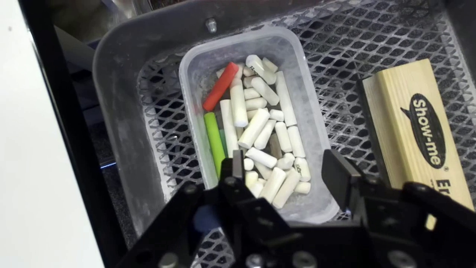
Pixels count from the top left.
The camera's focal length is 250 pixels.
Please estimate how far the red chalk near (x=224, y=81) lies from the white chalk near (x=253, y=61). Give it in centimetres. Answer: around 2.8 cm
